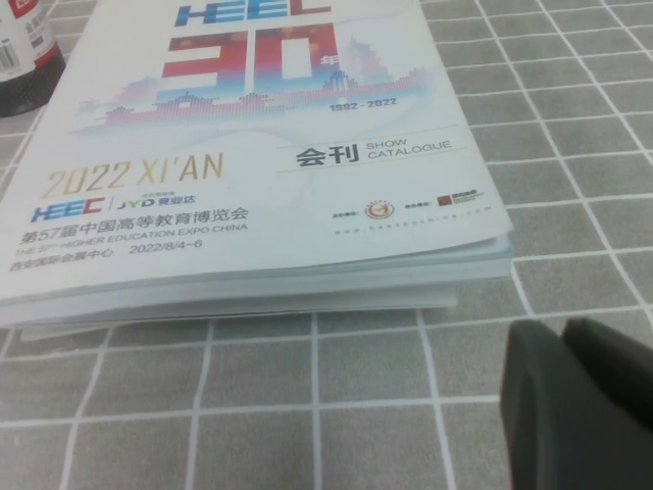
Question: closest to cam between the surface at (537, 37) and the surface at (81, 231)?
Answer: The surface at (81, 231)

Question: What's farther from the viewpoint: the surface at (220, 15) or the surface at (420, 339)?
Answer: The surface at (220, 15)

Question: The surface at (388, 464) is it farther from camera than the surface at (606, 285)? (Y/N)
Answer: N

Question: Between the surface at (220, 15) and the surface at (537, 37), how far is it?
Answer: 24.0 cm

